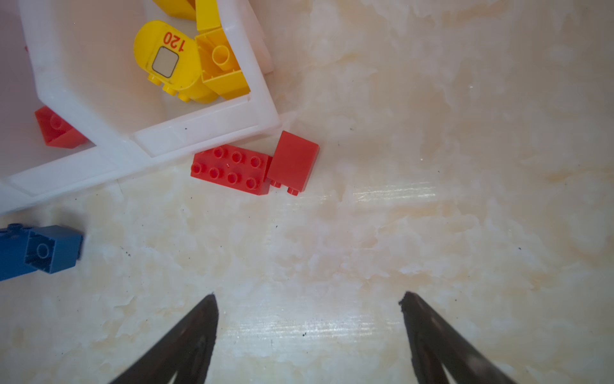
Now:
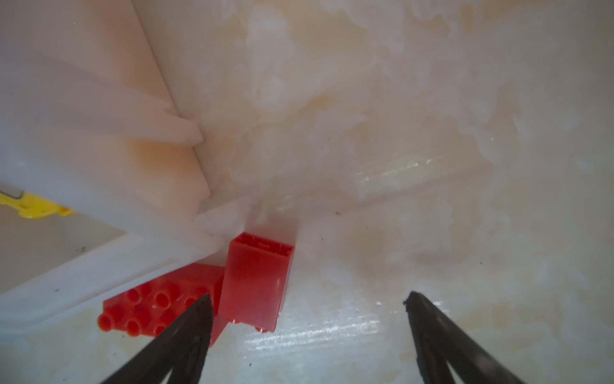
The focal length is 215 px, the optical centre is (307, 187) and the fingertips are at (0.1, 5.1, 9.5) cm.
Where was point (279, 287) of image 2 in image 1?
[309, 162]
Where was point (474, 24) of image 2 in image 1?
[450, 23]
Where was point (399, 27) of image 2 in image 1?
[405, 19]
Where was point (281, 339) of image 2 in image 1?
[302, 205]
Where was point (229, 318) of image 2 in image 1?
[273, 181]
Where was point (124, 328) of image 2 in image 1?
[207, 172]
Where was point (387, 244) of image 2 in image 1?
[379, 152]
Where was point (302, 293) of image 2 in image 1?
[320, 180]
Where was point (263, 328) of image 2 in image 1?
[294, 189]
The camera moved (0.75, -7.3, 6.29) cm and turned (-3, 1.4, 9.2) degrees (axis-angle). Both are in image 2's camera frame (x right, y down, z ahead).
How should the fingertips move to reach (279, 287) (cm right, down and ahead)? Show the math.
Same point in image 1: (309, 162)
Lens distortion: small
Without the rotation = (309, 162) rotated by (3, -1.4, -9.2) degrees = (299, 151)
Disparity in y = 151 − 287 = -136 px
Pixels from centre = 151 − 187 = -36 px
Depth = (focal length × move down − pixels from centre × move ahead) ÷ disparity = (215 × (-7.3) − (-36) × 6.29) ÷ (-136) = (-1569.5 − (-226.44)) ÷ (-136) = -1343.06 ÷ (-136) = 9.9 cm
Right of the camera ≈ -1.3 cm
Down from the camera ≈ 4.3 cm
From the fingertips = (right, down, depth) − fingertips = (-1.3, 4.3, 9.9) − (0.1, 5.1, 9.5) = (-1.4, -0.8, 0.4) cm
If I closed now, would that point be between the fingertips? maybe
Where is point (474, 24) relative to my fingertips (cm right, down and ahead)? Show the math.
Same point in image 1: (450, 23)
Lens distortion: small
Without the rotation = (450, 23) rotated by (3, -1.4, -9.2) degrees = (419, -14)
Disparity in x = 419 − 474 = -55 px
Pixels from centre = 419 − 307 = 112 px
Depth = (focal length × move right − pixels from centre × move ahead) ÷ disparity = (215 × 0.75 − 112 × 6.29) ÷ (-55) = (161.25 − 704.48) ÷ (-55) = -543.23 ÷ (-55) = 9.9 cm
Right of the camera ≈ 7.7 cm
Down from the camera ≈ -7.0 cm
From the fingertips = (right, down, depth) − fingertips = (7.7, -7.0, 9.9) − (0.1, 5.1, 9.5) = (7.6, -12.1, 0.4) cm
If I closed now, would that point be between the fingertips? no
